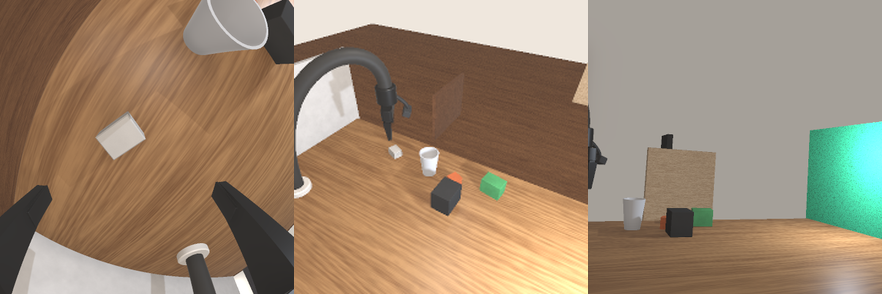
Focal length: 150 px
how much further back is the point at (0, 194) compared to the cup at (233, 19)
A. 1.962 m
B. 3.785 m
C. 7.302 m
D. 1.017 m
D. 1.017 m
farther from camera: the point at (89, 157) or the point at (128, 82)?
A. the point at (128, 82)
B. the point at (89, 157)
B. the point at (89, 157)
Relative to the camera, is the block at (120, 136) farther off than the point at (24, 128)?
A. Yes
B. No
B. No
